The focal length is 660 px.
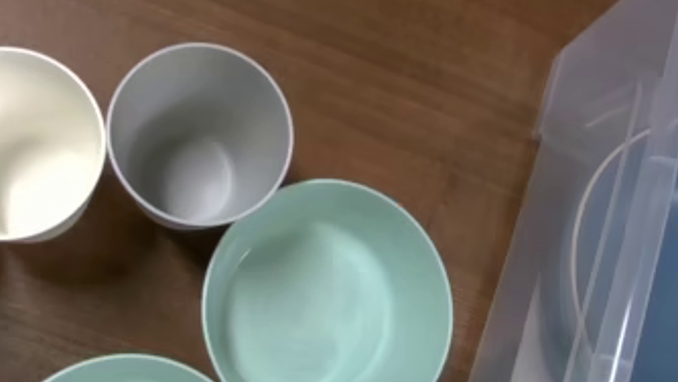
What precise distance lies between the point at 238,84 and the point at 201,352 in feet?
0.443

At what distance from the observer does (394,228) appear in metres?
0.333

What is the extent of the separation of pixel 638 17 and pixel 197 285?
0.840 ft

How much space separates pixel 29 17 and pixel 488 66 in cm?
26.7

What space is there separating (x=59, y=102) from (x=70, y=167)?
48mm

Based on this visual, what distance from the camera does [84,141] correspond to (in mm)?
293

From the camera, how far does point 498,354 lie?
36.4cm

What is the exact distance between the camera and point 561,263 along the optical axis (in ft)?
1.087

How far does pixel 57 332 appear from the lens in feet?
1.007

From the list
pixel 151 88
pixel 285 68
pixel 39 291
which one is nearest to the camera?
pixel 151 88

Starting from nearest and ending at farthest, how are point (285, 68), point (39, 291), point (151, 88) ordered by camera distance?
1. point (151, 88)
2. point (39, 291)
3. point (285, 68)

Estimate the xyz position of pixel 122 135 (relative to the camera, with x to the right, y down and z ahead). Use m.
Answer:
(-0.096, -0.025, 0.284)

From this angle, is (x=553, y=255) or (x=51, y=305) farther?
(x=553, y=255)

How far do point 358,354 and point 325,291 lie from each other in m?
0.037

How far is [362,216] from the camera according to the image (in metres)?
0.338

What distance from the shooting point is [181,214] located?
0.335m

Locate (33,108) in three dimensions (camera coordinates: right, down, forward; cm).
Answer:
(-14.0, -3.8, 28.7)

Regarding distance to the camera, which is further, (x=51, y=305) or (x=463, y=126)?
(x=463, y=126)

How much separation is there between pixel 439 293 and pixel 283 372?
8.8 centimetres

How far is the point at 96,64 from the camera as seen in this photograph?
13.46 inches

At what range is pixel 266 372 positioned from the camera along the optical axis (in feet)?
1.089

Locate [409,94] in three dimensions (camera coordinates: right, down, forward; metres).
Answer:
(0.040, -0.056, 0.392)

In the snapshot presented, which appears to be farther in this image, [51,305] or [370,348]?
[370,348]
